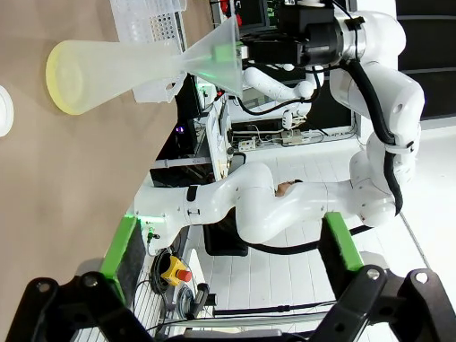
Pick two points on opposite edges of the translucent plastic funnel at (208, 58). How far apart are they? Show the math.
True size ≈ 6.9 cm
Opposite edges: (182, 60), (240, 56)
Apparent size = √((240 − 182)² + (60 − 56)²) = 58 px
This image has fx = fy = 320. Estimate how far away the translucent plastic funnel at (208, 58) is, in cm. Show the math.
Distance = focal length × true size / apparent size = 320 × 6.9 / 58 = 38.1 cm
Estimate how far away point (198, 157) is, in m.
2.143
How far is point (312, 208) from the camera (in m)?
0.803
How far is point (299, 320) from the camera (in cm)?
82.1
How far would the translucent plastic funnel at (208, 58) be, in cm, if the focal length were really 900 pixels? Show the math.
Distance = focal length × true size / apparent size = 900 × 6.9 / 58 = 107.1 cm
